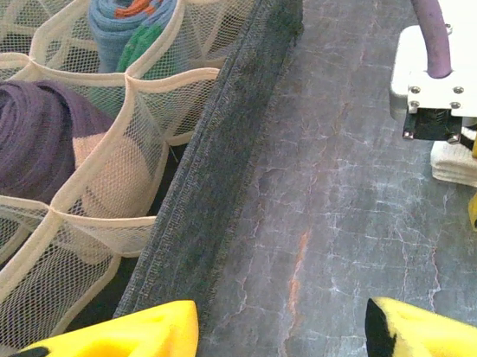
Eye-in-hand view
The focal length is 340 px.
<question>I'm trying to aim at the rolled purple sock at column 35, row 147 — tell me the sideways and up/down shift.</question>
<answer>left by 12.1 cm, then up by 1.8 cm</answer>
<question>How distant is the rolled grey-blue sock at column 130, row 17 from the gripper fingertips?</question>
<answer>~18.7 cm</answer>
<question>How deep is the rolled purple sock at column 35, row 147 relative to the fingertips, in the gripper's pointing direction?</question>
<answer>~9.0 cm</answer>
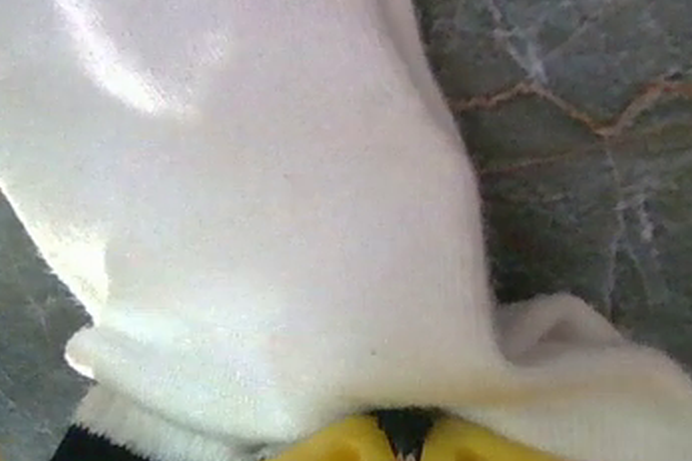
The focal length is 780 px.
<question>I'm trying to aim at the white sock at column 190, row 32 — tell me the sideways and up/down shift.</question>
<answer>left by 2.7 cm, then up by 4.7 cm</answer>
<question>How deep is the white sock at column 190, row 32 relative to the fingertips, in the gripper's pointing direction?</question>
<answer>~1.9 cm</answer>
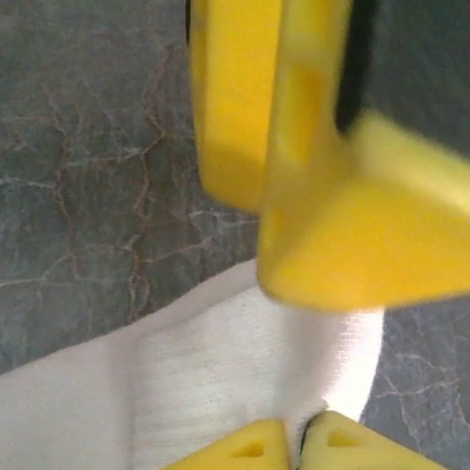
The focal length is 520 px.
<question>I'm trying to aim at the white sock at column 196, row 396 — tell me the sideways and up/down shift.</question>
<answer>left by 2.1 cm, then up by 0.1 cm</answer>
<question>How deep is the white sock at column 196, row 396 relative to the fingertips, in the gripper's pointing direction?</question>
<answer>~1.1 cm</answer>
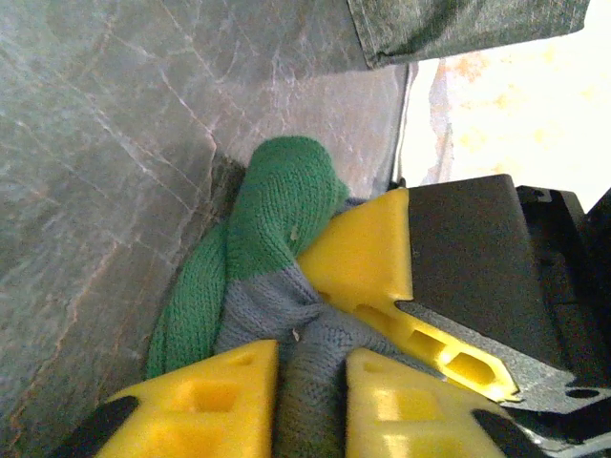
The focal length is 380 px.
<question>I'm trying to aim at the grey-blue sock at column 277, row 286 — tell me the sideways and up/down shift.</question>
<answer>left by 0.7 cm, then up by 1.9 cm</answer>
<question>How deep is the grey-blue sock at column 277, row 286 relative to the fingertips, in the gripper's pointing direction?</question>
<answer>~0.9 cm</answer>
